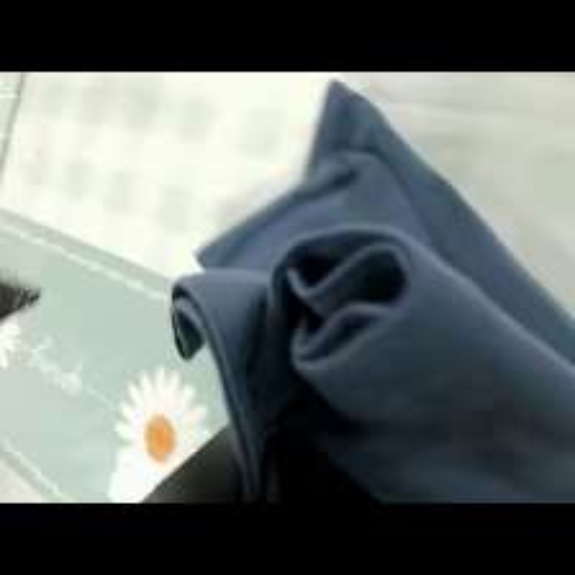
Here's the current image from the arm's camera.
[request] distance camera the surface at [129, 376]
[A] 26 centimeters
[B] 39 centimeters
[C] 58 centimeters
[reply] C
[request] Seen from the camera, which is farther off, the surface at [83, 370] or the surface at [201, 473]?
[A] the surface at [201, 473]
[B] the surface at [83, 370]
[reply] B
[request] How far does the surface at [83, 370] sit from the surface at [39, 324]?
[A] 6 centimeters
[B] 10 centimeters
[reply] B
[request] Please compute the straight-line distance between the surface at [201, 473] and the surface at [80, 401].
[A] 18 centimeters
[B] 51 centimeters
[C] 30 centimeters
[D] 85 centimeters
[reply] B
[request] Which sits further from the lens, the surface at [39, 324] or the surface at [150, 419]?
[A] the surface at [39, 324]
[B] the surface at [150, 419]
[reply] A
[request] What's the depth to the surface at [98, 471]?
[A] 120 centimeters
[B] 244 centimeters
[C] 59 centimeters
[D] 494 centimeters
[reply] C
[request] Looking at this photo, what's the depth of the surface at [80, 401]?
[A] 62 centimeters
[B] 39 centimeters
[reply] A
